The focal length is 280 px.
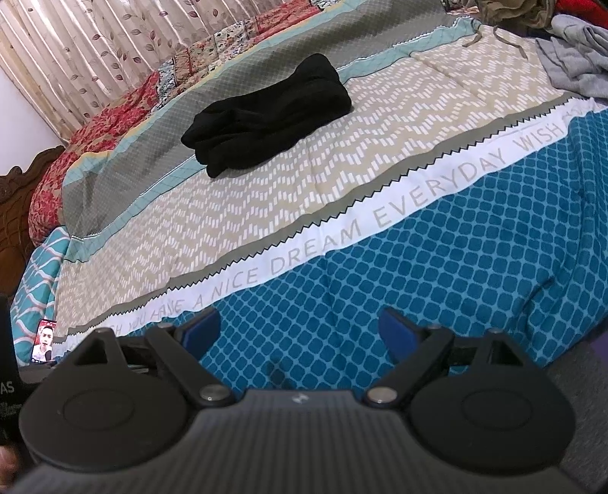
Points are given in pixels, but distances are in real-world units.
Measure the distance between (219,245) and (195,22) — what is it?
1.311m

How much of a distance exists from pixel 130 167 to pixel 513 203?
37.00 inches

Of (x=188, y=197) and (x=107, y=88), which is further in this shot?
(x=107, y=88)

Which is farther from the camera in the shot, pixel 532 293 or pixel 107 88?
pixel 107 88

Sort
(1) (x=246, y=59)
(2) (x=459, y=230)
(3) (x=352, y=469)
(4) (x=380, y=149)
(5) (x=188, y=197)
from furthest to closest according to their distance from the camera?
(1) (x=246, y=59)
(5) (x=188, y=197)
(4) (x=380, y=149)
(2) (x=459, y=230)
(3) (x=352, y=469)

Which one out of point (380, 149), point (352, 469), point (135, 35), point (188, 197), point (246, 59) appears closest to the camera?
point (352, 469)

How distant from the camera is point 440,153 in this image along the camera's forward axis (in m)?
0.244

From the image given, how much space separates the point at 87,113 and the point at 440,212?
1799 millimetres

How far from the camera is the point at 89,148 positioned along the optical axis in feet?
2.911

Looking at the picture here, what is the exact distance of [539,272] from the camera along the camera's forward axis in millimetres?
139

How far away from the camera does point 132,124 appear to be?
93.7 centimetres

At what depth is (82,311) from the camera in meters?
0.491

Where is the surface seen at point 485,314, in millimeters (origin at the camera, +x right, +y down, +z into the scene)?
(121, 46, 153)

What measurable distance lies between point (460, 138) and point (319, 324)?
0.744 feet

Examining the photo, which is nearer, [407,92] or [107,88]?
[407,92]

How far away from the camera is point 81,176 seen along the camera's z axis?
785 mm

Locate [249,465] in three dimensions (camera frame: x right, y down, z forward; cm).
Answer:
(-0.8, 3.7, 3.6)

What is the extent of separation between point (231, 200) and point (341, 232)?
21.1 cm

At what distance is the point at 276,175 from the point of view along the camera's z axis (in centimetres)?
39.2

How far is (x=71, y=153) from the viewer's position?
3.005 ft

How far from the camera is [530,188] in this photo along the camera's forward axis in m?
0.173

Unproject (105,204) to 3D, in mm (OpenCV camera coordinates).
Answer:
(-635, -127, 771)

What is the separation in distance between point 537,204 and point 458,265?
0.289 ft
